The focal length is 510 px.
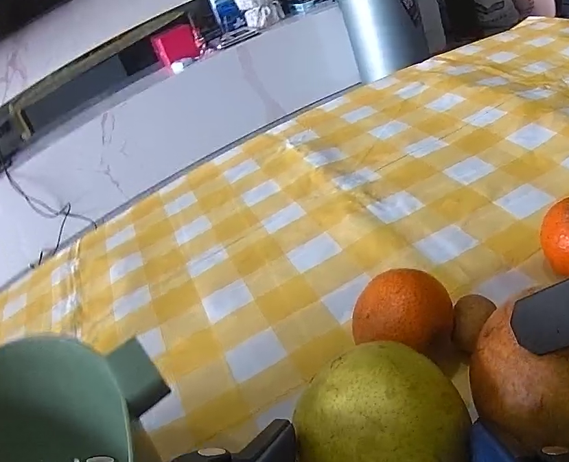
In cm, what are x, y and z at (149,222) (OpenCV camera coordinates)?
(-12.3, -1.0, 45.7)

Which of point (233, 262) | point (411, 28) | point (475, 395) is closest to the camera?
point (475, 395)

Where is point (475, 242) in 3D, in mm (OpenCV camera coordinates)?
(108, 5, 280)

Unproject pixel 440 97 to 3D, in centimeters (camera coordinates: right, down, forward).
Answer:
(14.2, -13.0, 46.2)

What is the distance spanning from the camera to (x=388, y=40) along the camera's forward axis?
1.525 metres

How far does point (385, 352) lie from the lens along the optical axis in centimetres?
15.0

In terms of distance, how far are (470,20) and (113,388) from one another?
2.098 meters

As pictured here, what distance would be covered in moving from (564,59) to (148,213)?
447 millimetres

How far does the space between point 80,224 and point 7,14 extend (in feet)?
2.535

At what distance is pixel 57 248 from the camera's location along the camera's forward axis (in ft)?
5.269

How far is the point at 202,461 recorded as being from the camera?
98 mm

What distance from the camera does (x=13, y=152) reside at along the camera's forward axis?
1.661 metres

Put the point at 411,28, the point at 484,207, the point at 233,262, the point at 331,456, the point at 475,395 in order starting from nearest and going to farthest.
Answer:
the point at 331,456 < the point at 475,395 < the point at 484,207 < the point at 233,262 < the point at 411,28

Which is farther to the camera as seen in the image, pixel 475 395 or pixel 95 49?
pixel 95 49

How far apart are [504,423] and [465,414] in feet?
0.052

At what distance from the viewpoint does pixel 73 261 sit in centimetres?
45.8

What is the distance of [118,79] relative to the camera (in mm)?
1775

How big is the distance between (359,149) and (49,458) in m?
0.325

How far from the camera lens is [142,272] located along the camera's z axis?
390 millimetres

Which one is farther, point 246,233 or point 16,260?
point 16,260

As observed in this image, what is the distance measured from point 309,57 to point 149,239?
4.675 feet

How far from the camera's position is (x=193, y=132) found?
65.48 inches

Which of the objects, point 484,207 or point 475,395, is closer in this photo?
point 475,395
